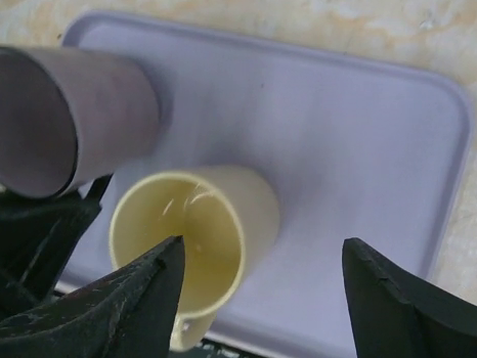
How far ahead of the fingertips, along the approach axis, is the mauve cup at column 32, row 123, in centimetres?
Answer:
10.8 centimetres.
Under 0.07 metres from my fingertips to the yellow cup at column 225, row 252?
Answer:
No
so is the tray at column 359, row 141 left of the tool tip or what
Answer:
No
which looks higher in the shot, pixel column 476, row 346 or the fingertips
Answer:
The fingertips are higher in the shot.
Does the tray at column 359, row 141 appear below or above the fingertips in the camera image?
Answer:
In the camera image, the tray at column 359, row 141 is above the fingertips.
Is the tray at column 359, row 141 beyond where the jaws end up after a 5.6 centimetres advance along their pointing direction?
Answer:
Yes
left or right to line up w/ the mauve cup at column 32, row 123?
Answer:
It's left for the mauve cup at column 32, row 123.
